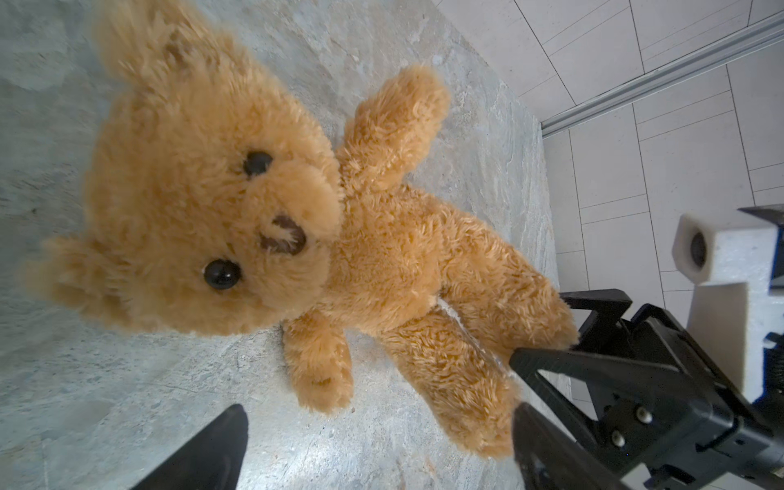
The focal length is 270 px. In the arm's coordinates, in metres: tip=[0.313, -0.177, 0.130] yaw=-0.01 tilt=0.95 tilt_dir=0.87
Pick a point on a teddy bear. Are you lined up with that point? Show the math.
Teddy bear: at (246, 230)
Where the gripper would land, going straight down: (250, 372)
Error right in the picture ≈ -0.038 m
Error up in the picture ≈ 0.063 m
Picture right, in the arm's axes = (cos(yaw), sin(yaw)) = (cos(-0.01), sin(-0.01)) = (1.000, -0.010)
Picture up, in the arm's axes = (-sin(yaw), cos(yaw)) = (0.010, 1.000)
Move = error right × picture right + error up × picture up = -0.038 × (1.000, -0.010) + 0.063 × (0.010, 1.000) = (-0.037, 0.063) m
Goal = tip + move = (0.313, -0.177) + (-0.037, 0.063) = (0.276, -0.114) m
Distance to move = √((-0.037)² + 0.063²) = 0.073 m
Lined up (within 0.02 m)? 0.073 ≥ 0.02, so no
